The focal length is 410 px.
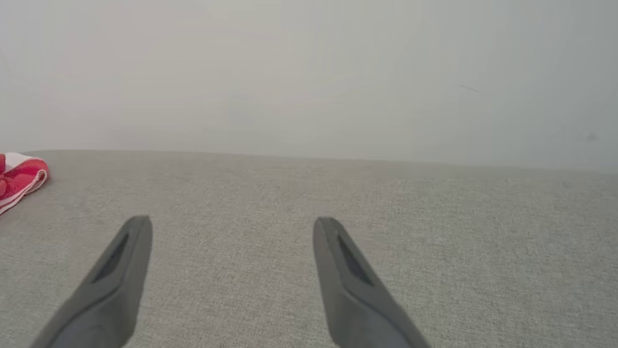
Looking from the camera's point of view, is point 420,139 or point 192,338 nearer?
point 192,338

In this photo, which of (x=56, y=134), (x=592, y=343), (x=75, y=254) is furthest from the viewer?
(x=56, y=134)

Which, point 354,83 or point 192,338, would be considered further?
point 354,83

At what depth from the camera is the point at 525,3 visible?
20.31 inches

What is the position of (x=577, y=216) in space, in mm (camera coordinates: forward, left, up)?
(338, -193, -30)

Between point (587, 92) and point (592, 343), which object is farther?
point (587, 92)

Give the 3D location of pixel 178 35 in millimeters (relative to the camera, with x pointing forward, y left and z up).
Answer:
(597, 198, 213)

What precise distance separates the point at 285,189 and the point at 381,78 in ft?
0.89

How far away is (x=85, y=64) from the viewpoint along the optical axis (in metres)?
0.65

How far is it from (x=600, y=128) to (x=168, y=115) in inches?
23.81

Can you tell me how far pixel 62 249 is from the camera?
0.32 metres

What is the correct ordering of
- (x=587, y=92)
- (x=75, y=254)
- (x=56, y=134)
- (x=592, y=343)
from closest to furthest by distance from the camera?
(x=592, y=343) → (x=75, y=254) → (x=587, y=92) → (x=56, y=134)

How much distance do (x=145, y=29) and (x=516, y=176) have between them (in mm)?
529

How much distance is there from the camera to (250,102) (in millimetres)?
633

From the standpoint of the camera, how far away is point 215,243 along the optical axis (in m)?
0.32

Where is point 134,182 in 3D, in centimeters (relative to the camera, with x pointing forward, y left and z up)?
(42.3, 18.9, -1.0)

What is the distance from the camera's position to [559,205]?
0.35 meters

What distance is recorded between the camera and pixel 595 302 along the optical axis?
26.4 centimetres

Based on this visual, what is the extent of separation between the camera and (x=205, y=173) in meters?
0.43

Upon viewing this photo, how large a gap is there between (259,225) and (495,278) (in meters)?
0.16

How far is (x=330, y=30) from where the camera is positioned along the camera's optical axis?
0.56 metres

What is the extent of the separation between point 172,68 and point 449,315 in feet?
1.76

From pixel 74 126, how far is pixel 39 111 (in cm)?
8.5
